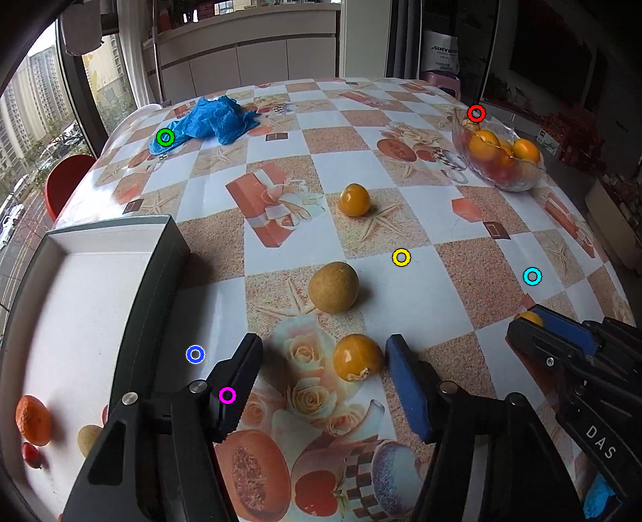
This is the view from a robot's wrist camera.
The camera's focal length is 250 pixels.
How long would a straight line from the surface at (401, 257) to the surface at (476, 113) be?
roughly 17.2 in

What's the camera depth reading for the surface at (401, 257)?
roughly 6.1 in

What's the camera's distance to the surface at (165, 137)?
roughly 10.0 in

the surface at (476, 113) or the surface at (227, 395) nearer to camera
the surface at (227, 395)

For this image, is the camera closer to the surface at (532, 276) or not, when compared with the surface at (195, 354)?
no

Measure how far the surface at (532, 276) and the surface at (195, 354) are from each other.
roughly 9.7 in

